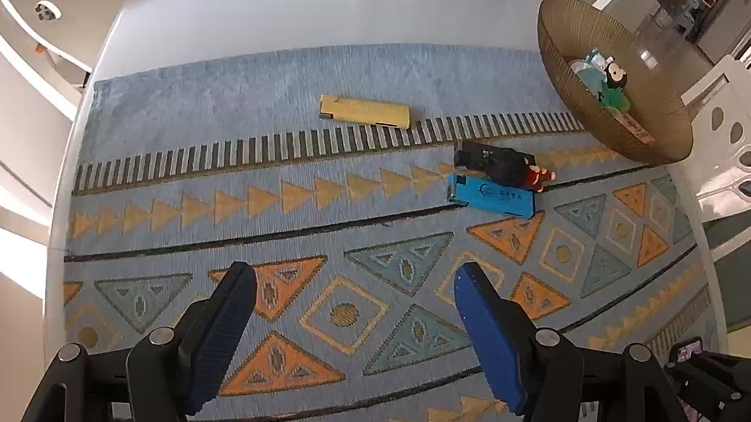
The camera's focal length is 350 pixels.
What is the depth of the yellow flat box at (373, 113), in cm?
29.7
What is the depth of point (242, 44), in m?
0.333
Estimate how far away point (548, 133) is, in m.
0.325
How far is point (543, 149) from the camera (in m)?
0.313
